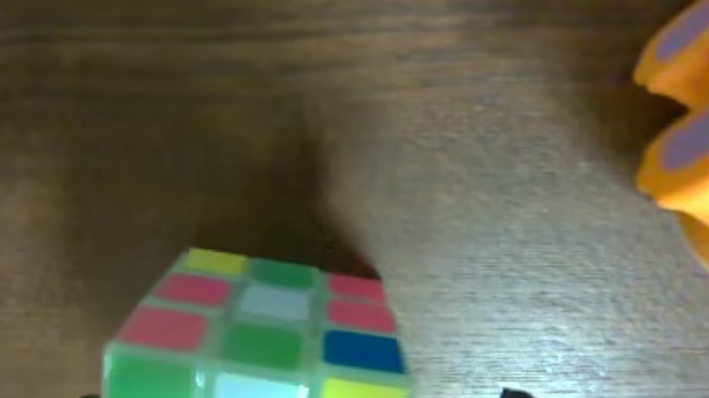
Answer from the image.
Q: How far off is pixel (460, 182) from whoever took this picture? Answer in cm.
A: 14.3 cm or so.
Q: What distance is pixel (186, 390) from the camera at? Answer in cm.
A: I'd say 9.2 cm.
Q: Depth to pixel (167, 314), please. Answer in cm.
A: Roughly 10.6 cm.
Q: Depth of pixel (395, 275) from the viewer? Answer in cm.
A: Close to 14.7 cm.
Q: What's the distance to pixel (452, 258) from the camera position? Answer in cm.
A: About 14.7 cm.
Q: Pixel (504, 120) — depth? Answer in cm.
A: That's 14.0 cm.
